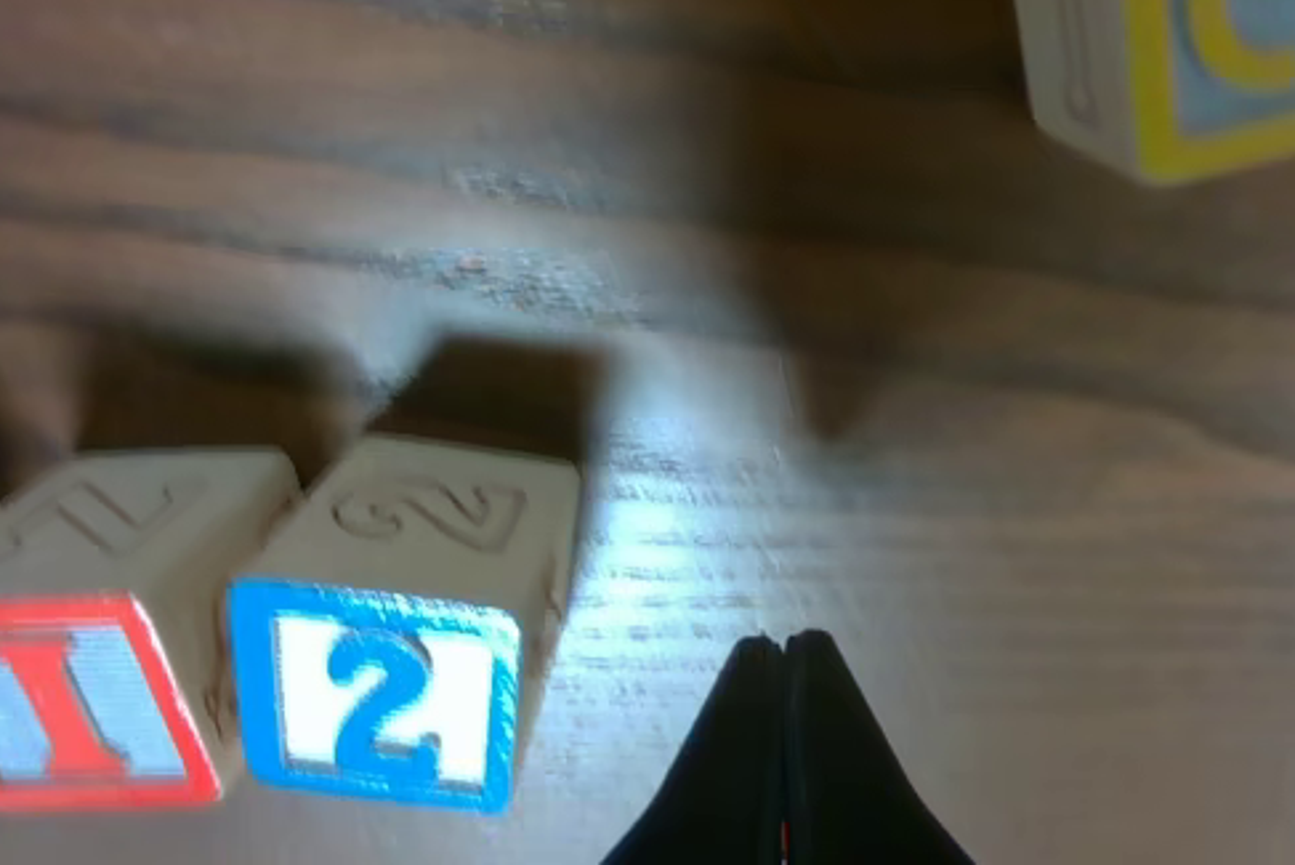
If the image were flipped horizontally, which would be further left, the close-up block seen at [78, 650] or the blue-sided block seen at [381, 674]?
=> the blue-sided block
Ignoring the half of the frame that the blue-sided block seen at [381, 674] is in, which half remains to look at, right or left?
=> right
